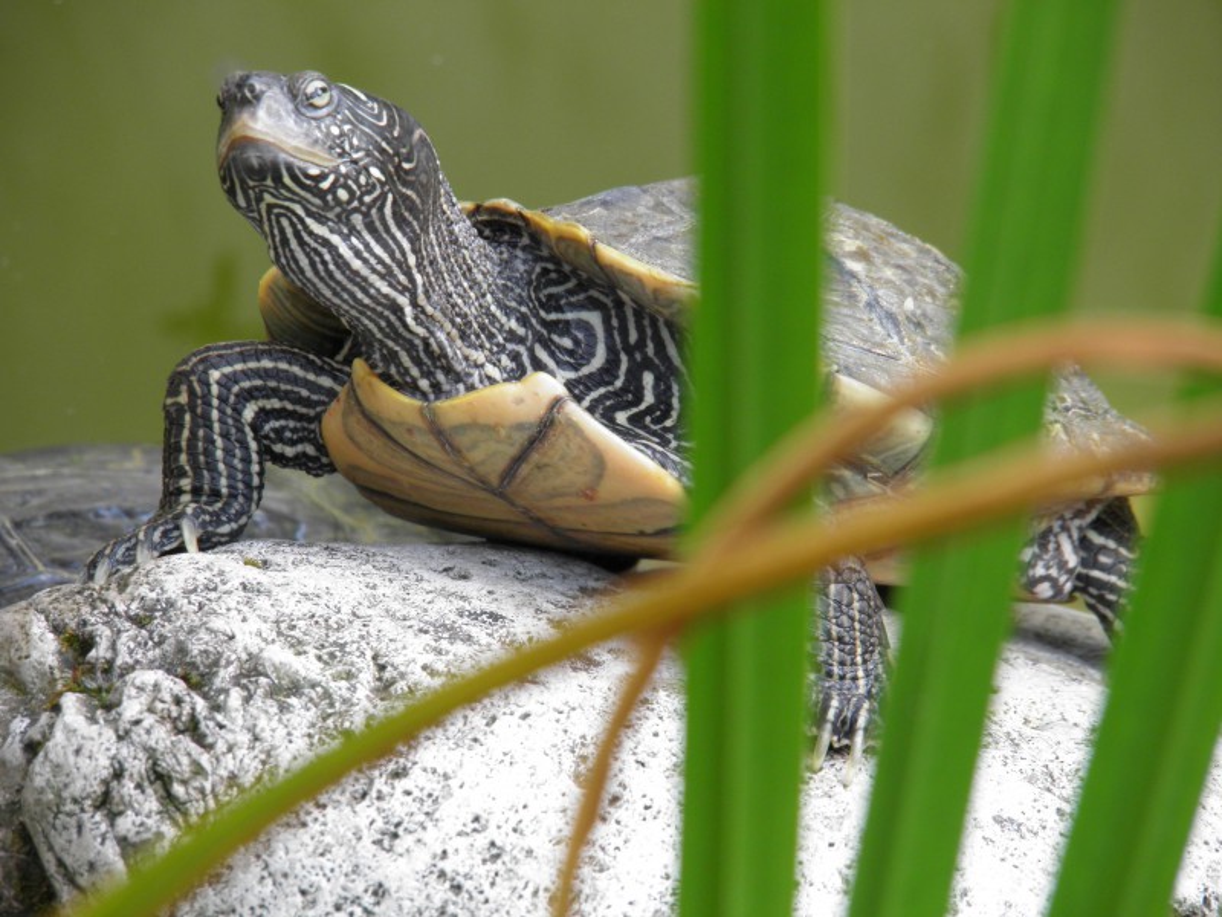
### When you look at this picture and think about how far things are from the camera, which would you say is nearer, the turtle at [546, 370] or the surface at [75, 763]?
surface at [75, 763]

### The turtle shell at [602, 473] or the surface at [796, 323], which one's closer?
surface at [796, 323]

### Calculate the distance from the turtle at [546, 370] to the turtle shell at [602, 473]. Give it in metres. Leave out the unit.
0.033

### I need the actual distance from the surface at [75, 763] to the surface at [35, 700], not the on-screen one. Give it in metres. Leave out the unit.
0.019

### What's the length of the vector from the surface at [796, 323] to the surface at [362, 285] in metres? Leave out the unit.
0.177

### For this image, determine the depth of the surface at [362, 285]. Give it in metres. Leave out the unit.
0.312

### Tell me the distance from the viewpoint to the surface at [35, 700]. Give it in metres. Leave out the unit.
0.275

